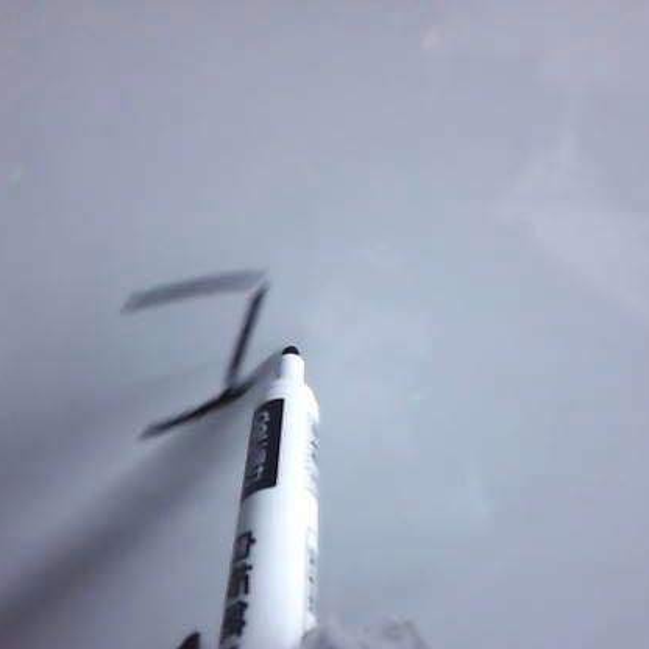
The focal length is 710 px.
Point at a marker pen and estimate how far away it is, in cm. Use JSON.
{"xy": [269, 609], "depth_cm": 10.6}
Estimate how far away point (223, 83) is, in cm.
16.7
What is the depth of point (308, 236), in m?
0.180
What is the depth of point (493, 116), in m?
0.166
